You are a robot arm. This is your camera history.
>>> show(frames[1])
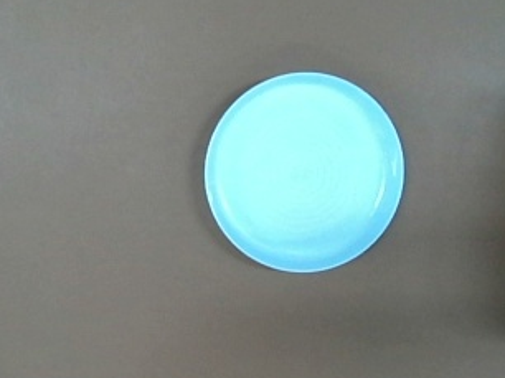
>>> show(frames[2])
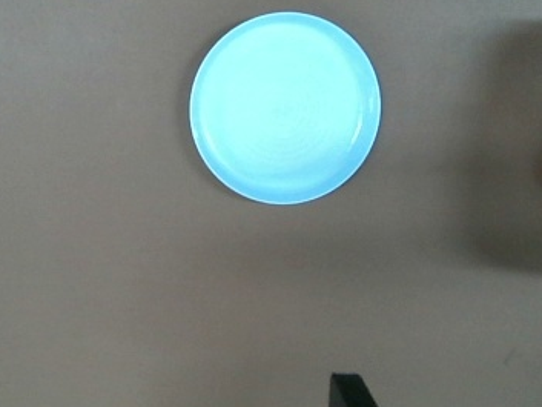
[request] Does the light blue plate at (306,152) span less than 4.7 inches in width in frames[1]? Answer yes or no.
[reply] no
